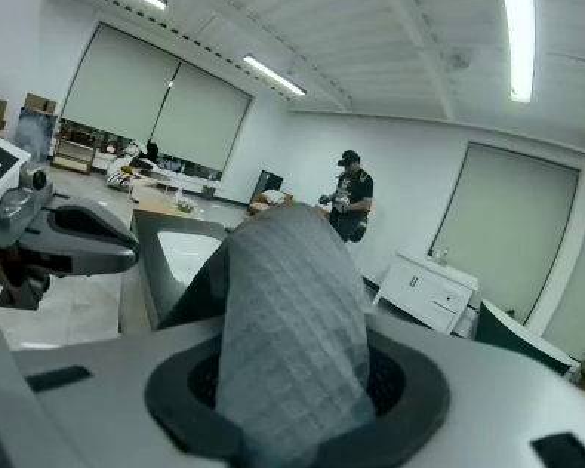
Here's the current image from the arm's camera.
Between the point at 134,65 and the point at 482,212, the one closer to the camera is the point at 482,212.
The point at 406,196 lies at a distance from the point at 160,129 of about 16.1 ft.
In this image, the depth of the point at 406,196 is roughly 10.4 ft.
